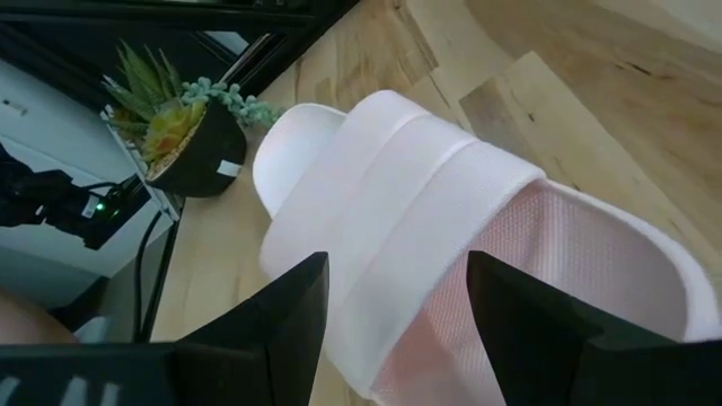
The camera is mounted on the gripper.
Prompt: How do the pink slide at (451, 226) and pixel (200, 256) compare, which is closer to the camera?
1: pixel (200, 256) 2: the pink slide at (451, 226)
Response: 2

Prompt: Okay, pixel (152, 86) versus pixel (113, 228): which one's closer to the camera?
1: pixel (152, 86) 2: pixel (113, 228)
Response: 1

Prompt: Find how much deeper pixel (344, 26) is than pixel (554, 161) in this image.
1: 144 millimeters 2: 208 millimeters 3: 100 millimeters
Response: 2

Prompt: In this image, is pixel (174, 245) over 900 millimeters away from the camera?
1: No 2: Yes
Response: 1

Prompt: For this image, determine the depth of pixel (696, 302).
1: 207 millimeters 2: 94 millimeters
Response: 2

Prompt: Determine the distance from the pink slide at (451, 226) to pixel (174, 245).
1: 359 millimeters 2: 613 millimeters
Response: 1

